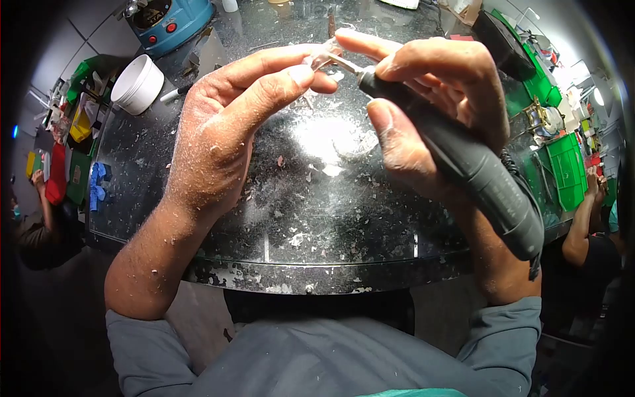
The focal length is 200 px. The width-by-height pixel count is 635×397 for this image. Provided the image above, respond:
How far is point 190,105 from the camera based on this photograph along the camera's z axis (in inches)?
3.64

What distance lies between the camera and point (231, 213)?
0.20 meters

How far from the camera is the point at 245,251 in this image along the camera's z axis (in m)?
0.19

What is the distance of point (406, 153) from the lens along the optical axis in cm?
8.0

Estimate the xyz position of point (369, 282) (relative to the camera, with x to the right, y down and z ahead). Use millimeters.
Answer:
(48, 92, 195)

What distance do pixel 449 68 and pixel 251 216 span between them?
20.0 cm

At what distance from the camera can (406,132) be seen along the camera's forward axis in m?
0.08

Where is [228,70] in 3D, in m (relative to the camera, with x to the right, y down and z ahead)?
(-0.056, -0.073, 0.095)

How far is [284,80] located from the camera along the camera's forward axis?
93mm

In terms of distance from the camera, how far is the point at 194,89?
9.3 cm

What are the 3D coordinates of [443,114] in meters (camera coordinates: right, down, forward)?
(0.055, -0.036, 0.075)

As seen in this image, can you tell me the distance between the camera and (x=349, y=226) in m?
0.20

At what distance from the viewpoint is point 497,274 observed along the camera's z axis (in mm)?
147
